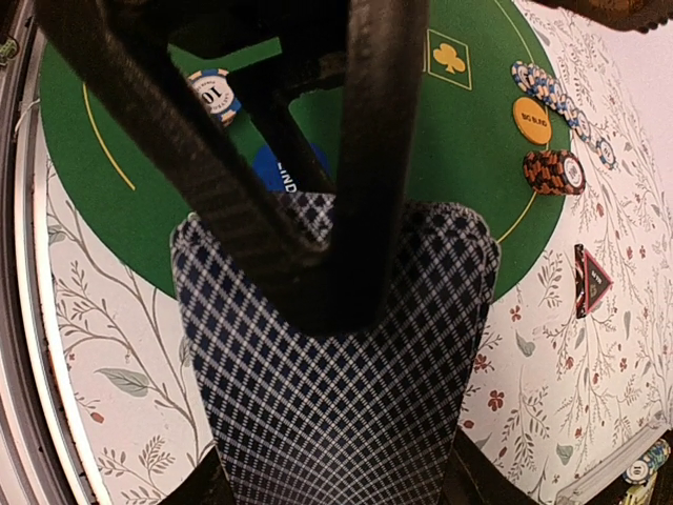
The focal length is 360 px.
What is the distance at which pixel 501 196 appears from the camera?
262 mm

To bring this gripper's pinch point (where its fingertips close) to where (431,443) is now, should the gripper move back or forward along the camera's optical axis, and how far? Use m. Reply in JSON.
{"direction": "back", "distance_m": 0.028}

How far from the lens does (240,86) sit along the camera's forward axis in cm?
11.2

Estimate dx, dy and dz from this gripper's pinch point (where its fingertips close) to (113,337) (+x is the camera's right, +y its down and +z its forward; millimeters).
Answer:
(-130, -3, 79)

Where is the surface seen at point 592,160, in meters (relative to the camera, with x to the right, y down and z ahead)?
(0.279, -0.098, 0.317)

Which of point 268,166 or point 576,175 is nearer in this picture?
point 268,166

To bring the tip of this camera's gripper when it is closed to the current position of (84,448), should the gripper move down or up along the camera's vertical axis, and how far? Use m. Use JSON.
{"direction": "down", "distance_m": 0.071}

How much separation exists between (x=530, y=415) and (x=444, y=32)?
1.122ft

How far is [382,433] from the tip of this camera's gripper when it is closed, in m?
0.035

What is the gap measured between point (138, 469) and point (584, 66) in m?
0.611

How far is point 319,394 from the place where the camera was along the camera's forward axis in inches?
2.37

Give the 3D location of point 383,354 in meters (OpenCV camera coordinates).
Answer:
(0.008, 0.018, 0.059)

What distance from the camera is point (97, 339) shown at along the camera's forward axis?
17.0 cm

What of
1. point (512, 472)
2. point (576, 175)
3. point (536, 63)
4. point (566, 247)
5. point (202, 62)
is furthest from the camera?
point (536, 63)

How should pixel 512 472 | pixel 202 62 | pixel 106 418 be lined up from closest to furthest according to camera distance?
pixel 106 418 → pixel 202 62 → pixel 512 472

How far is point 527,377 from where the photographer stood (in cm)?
24.8

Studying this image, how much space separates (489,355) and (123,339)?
243 mm

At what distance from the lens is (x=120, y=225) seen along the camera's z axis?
18.1 cm

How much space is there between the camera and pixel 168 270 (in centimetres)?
18.6

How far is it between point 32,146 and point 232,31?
195 millimetres

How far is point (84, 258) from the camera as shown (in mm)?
174

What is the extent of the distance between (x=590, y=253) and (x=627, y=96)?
0.320 meters

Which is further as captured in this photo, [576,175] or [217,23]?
[576,175]

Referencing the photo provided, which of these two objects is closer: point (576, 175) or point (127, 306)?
point (127, 306)

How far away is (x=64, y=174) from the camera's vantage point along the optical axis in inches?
6.82

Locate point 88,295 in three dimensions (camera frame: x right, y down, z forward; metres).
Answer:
(-0.144, 0.026, 0.172)

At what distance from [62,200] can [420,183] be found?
0.773ft
